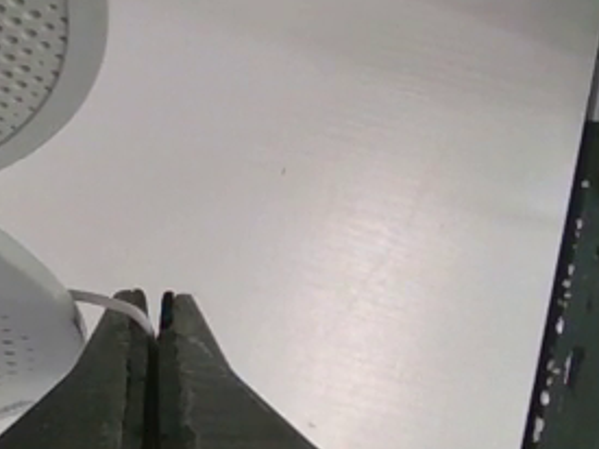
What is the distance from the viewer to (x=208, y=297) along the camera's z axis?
1.302 ft

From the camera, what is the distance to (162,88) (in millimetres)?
394

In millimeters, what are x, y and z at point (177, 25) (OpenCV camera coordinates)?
(-53, -86, 397)

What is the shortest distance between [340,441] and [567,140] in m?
0.177

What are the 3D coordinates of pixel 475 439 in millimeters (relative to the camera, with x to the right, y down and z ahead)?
(77, 96, 437)

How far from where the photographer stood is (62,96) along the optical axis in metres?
0.189

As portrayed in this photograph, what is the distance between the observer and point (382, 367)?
42.3cm

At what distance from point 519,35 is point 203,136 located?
16.1cm

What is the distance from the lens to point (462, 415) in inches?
17.14

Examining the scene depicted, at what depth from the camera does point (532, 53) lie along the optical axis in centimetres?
45.5

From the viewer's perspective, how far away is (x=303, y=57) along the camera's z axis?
41.6cm

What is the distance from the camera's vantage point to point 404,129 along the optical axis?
431 millimetres

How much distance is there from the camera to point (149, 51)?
39.2 centimetres

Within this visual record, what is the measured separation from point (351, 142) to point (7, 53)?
0.261 m

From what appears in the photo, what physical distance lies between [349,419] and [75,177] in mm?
158

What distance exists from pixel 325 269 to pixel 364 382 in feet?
0.172

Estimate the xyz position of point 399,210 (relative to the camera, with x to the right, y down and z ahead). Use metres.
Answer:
(0.043, -0.007, 0.429)
